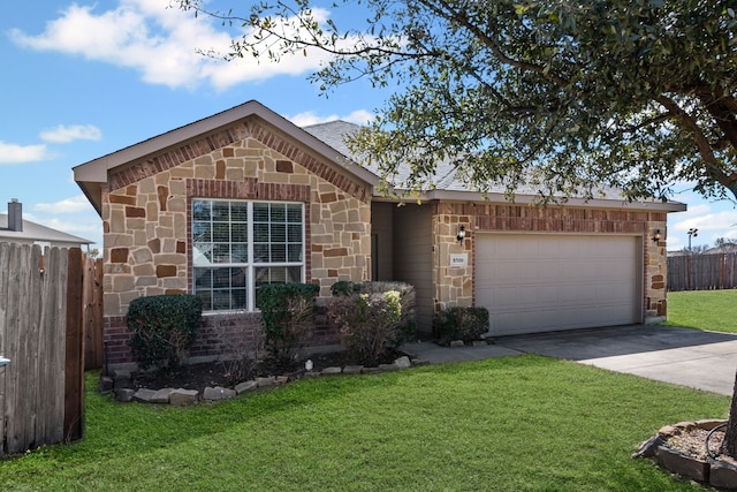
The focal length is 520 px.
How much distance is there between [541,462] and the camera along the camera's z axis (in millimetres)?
4586

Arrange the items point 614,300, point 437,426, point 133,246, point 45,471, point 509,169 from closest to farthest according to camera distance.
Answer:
point 45,471
point 437,426
point 509,169
point 133,246
point 614,300

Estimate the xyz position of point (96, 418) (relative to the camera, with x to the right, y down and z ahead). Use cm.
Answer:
(-313, 198, 595)

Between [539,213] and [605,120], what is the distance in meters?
7.87

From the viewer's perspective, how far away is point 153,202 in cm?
845

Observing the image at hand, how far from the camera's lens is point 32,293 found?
496 cm

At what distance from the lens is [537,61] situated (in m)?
5.59

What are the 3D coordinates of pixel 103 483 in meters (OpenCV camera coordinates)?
(-2.21, 1.97, 4.30)

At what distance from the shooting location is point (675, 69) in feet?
14.6

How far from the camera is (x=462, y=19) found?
17.8 ft

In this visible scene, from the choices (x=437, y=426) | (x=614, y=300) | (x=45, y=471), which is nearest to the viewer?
(x=45, y=471)

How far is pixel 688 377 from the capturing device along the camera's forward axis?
7.75 metres

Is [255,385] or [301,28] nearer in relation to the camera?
[301,28]

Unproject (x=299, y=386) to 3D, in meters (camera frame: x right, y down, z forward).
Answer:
(-0.96, 1.96, 7.22)

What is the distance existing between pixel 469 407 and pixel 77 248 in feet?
15.3

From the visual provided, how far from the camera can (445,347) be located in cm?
1025

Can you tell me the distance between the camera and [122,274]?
27.1 ft

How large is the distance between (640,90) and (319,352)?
693 cm

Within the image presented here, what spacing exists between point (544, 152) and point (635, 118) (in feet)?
6.13

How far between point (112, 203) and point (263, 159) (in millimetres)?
2547

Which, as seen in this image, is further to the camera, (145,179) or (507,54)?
(145,179)

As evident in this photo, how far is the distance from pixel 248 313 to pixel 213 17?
502 centimetres
